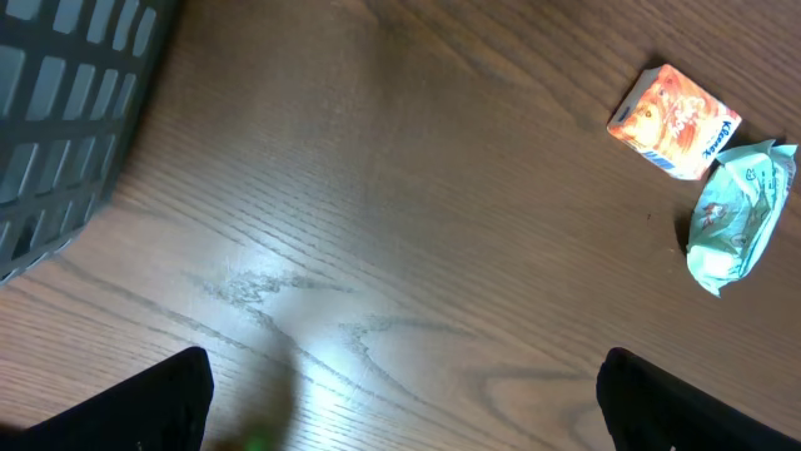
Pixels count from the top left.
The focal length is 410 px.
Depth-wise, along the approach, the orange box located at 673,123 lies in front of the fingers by 212 millimetres.
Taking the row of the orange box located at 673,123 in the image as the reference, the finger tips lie below it.
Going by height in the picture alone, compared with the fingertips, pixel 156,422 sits lower.
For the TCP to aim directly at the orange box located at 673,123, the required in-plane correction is 188 millimetres right and 13 millimetres up.
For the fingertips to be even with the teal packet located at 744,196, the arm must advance 214 millimetres.
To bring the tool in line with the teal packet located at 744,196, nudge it right.
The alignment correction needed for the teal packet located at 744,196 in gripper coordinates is 259 millimetres right and 41 millimetres down.
